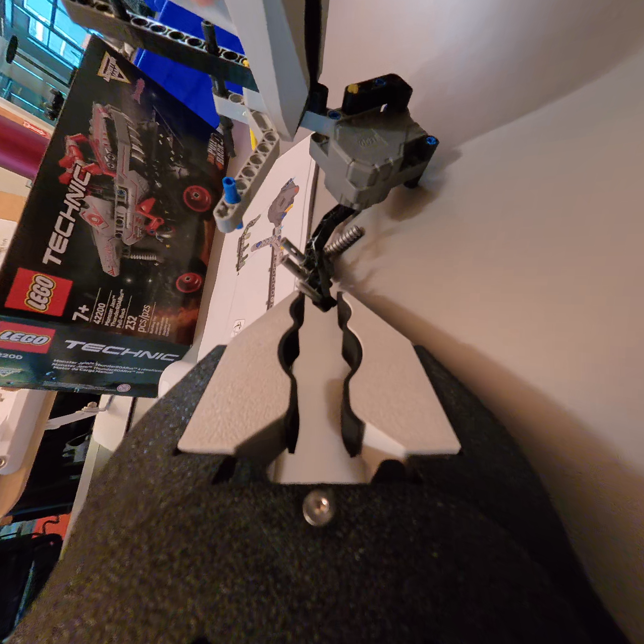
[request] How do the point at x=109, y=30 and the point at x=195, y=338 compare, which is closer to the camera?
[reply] The point at x=109, y=30
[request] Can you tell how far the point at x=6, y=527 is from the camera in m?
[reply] 1.904 meters
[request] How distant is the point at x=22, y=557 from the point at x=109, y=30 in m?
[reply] 2.428 meters
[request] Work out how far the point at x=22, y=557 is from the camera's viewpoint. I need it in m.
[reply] 1.437 meters
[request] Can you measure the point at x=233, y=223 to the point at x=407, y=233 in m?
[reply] 0.088 meters
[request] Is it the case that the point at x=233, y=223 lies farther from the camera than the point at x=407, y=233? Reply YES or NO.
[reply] NO
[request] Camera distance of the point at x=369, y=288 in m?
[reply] 0.150 meters
